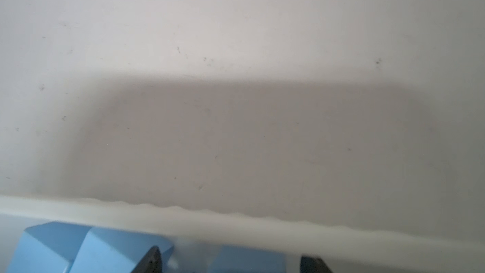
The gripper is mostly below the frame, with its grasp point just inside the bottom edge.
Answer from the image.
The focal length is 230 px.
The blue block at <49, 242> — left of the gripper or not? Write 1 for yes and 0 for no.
1

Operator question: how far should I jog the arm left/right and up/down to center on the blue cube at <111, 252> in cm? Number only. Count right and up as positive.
[-5.1, 0.1]

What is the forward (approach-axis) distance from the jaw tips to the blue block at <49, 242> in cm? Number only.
0.9

